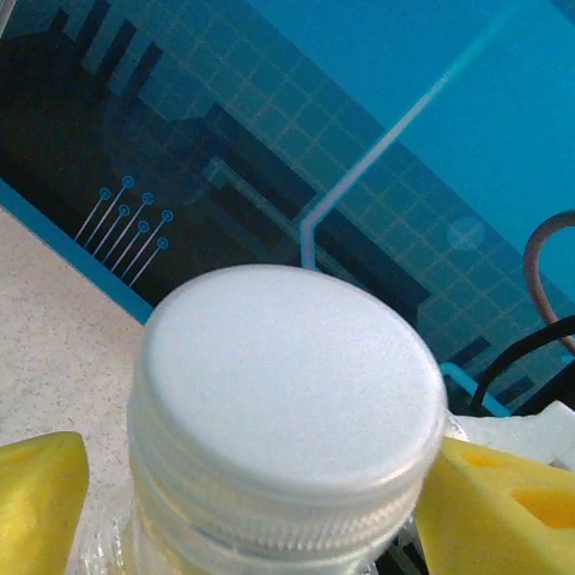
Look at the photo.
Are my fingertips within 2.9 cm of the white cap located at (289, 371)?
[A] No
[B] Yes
A

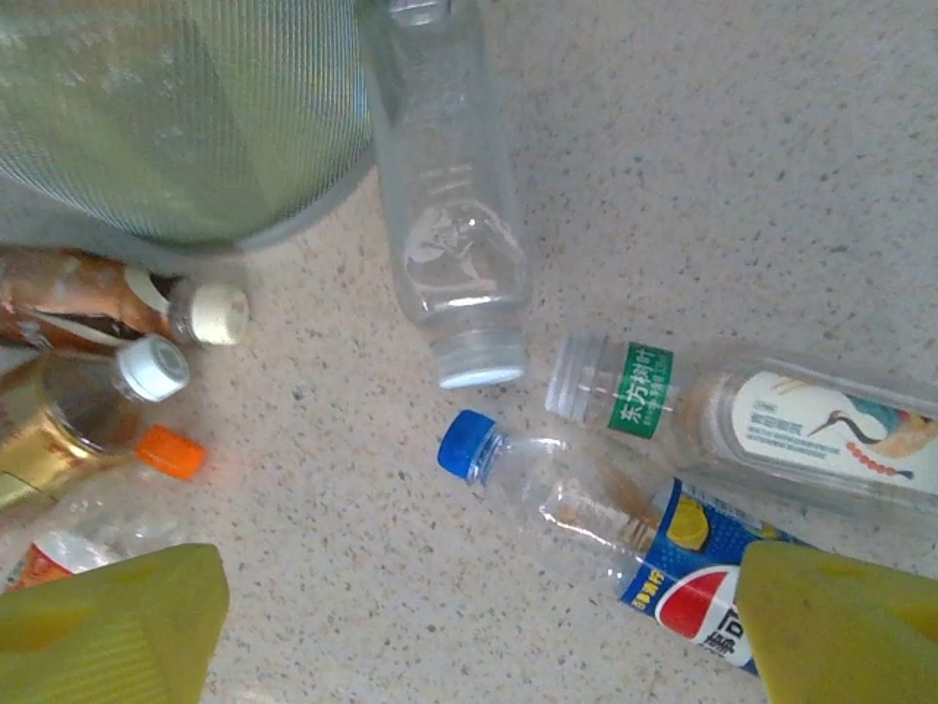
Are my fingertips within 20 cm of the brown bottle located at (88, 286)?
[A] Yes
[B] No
B

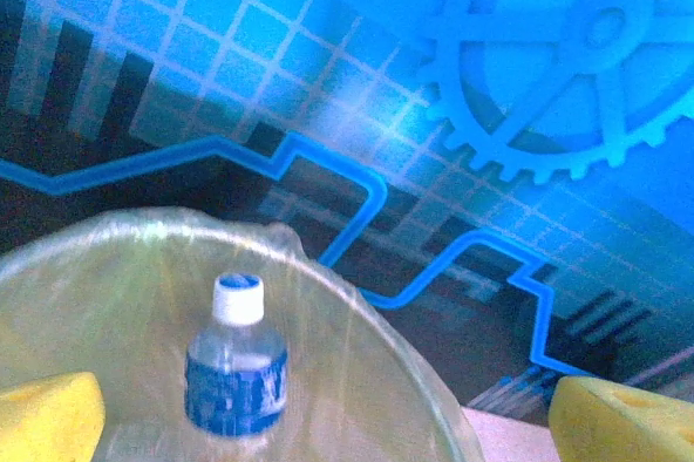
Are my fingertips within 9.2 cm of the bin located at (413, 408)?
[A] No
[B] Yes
A

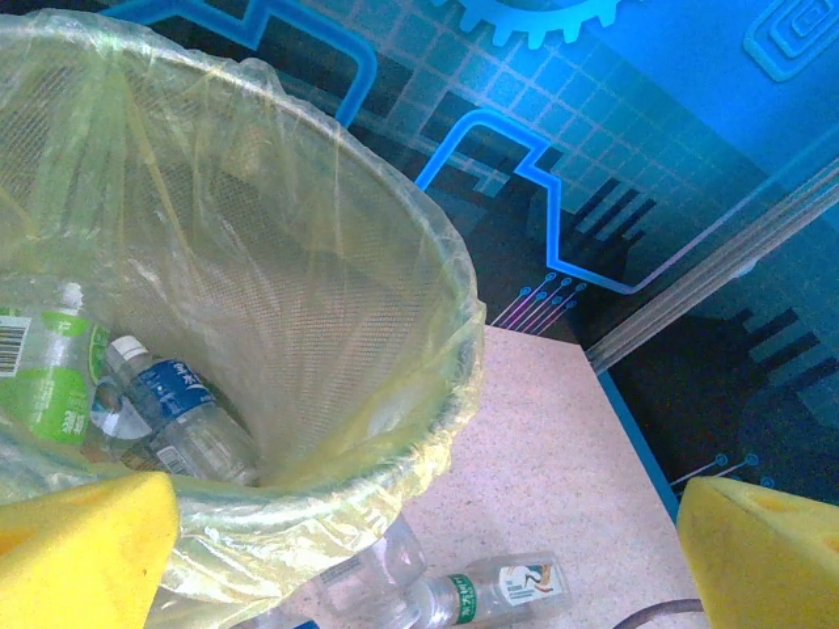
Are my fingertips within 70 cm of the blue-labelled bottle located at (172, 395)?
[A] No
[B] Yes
B

